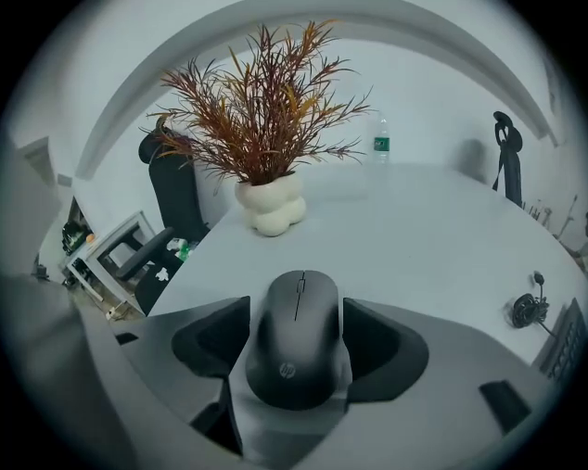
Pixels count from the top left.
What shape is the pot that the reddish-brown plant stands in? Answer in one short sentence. It is a lumpy, rounded shape, like several bulging balls joined together.
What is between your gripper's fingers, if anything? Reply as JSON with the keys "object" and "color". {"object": "computer mouse", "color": "black"}
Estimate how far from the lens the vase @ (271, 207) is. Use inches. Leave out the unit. 7.2
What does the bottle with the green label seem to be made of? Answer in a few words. Clear plastic
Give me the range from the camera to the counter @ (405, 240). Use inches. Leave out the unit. 6.3
